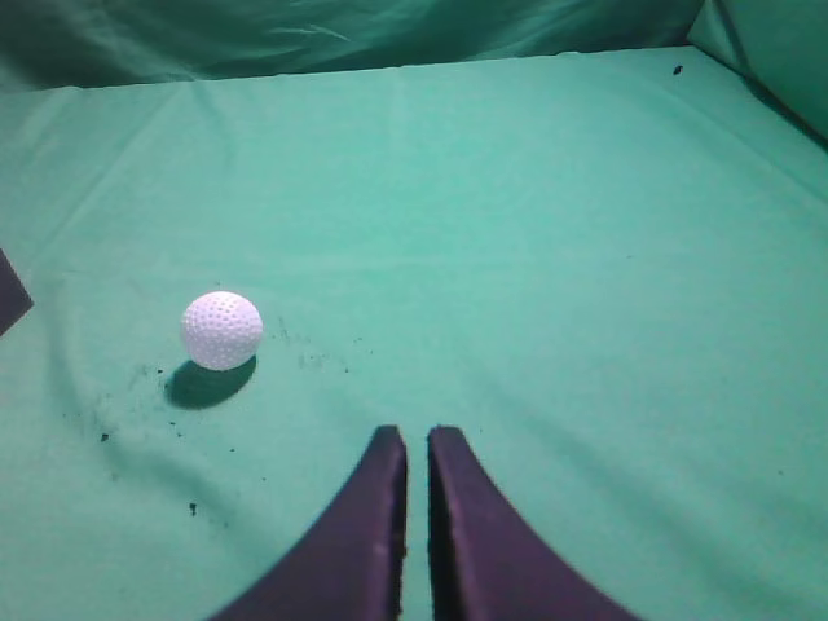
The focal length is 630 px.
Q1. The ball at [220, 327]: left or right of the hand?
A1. left

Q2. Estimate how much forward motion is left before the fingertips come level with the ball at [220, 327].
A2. 6.9 inches

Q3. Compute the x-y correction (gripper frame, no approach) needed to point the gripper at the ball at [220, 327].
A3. left 3.5 inches, then down 2.8 inches

